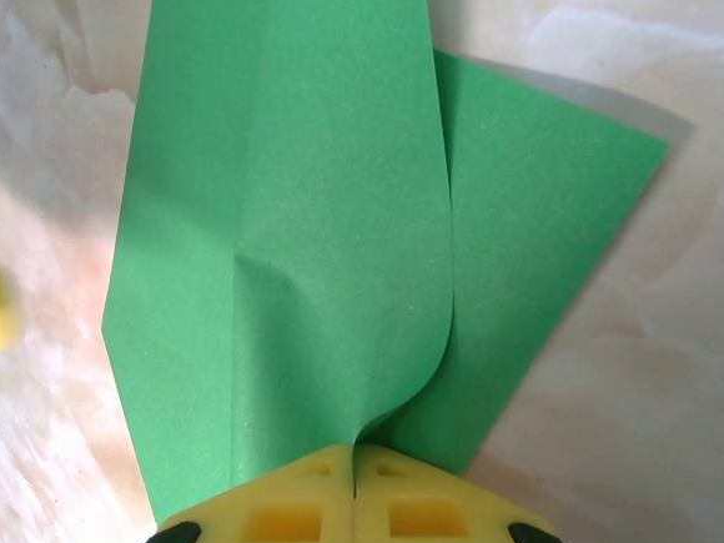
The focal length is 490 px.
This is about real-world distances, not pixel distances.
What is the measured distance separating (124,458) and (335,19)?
0.127 meters

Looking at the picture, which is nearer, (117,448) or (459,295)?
(459,295)

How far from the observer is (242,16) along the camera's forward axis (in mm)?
86

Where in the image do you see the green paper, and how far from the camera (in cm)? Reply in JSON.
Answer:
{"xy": [330, 229], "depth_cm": 8.5}

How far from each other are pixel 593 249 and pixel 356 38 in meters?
0.047

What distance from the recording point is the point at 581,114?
6.3 centimetres

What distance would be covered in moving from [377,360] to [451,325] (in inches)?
0.60

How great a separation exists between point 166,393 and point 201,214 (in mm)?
48

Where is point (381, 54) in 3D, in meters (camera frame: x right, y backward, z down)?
(0.003, -0.075, -0.033)

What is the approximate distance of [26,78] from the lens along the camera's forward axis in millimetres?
125

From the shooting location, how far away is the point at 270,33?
84mm

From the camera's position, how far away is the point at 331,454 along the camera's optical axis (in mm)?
84

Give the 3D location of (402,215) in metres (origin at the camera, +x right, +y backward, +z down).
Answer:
(0.006, -0.077, -0.009)

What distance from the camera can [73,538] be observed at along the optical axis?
0.539 ft

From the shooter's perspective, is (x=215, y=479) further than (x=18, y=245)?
No

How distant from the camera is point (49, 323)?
0.144 metres

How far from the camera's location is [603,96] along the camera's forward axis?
0.062 metres

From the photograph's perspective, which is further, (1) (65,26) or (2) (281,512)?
(1) (65,26)
